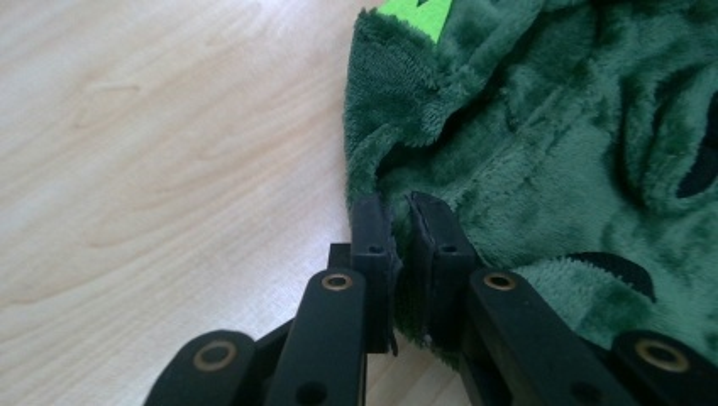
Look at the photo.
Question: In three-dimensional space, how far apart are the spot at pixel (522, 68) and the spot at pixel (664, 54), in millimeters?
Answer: approx. 58 mm

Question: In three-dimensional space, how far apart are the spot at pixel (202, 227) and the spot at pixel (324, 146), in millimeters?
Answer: approx. 61 mm

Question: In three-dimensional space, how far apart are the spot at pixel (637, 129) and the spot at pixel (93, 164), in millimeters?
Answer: approx. 219 mm

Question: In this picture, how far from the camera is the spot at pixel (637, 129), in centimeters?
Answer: approx. 13.9 cm

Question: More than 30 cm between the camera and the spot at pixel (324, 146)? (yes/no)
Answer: no

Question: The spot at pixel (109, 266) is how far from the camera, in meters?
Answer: approx. 0.139 m

